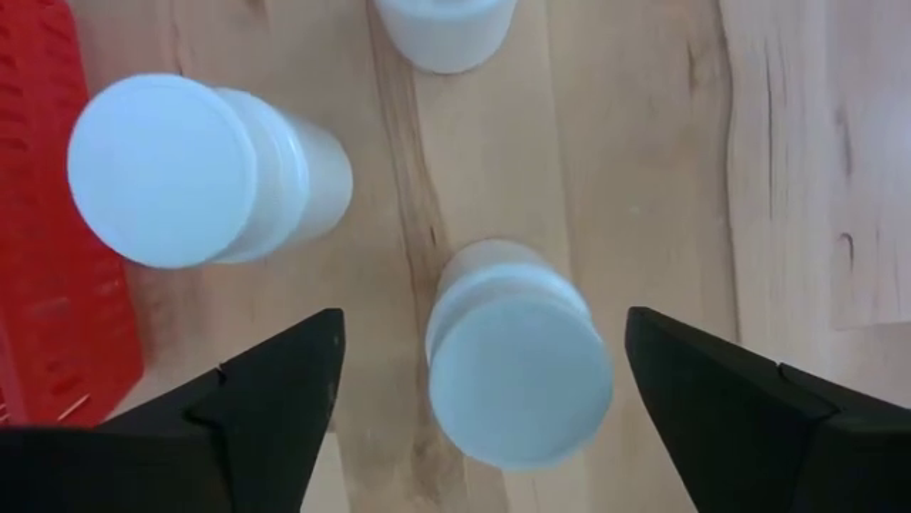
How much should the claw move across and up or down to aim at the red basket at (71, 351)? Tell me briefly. Translate 4.6 inches to the left and 0.6 inches down.
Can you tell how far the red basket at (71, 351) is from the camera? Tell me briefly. That's 5.0 inches.
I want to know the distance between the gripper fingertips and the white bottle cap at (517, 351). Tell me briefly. That's about 0.8 inches.
